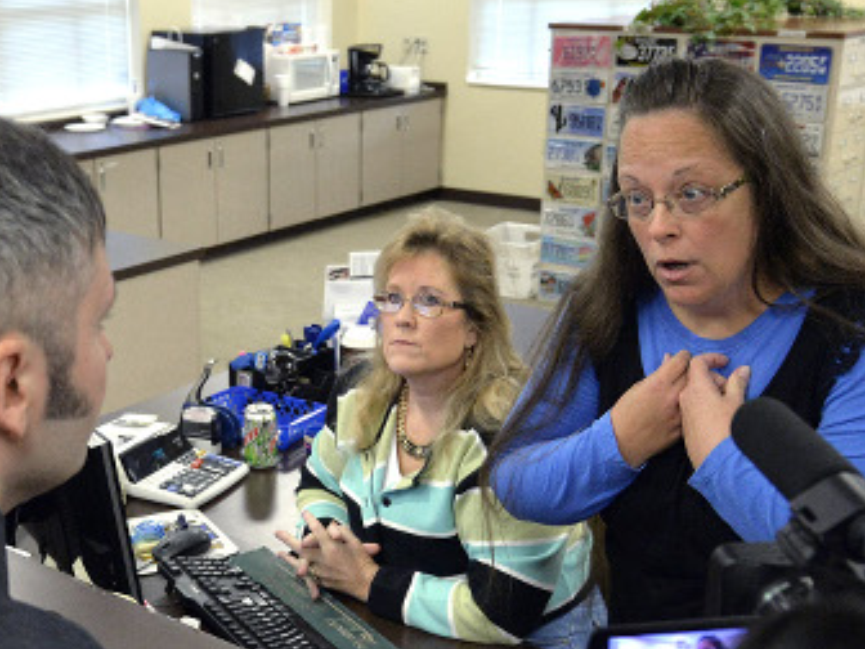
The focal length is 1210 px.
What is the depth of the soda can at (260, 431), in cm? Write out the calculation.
Endpoints: (260, 402), (260, 470)
True size: about 13.5 cm
Apparent size = 470 - 402 = 68 px
Distance = focal length * true size / apparent size = 1210 * 13.5 / 68 = 240.2 cm
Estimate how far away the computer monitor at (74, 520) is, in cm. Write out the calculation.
Endpoints: (96, 437), (97, 586)
True size: about 20.5 cm
Apparent size = sqrt((97 - 96)^2 + (586 - 437)^2) = 149 px
Distance = focal length * true size / apparent size = 1210 * 20.5 / 149 = 166.5 cm
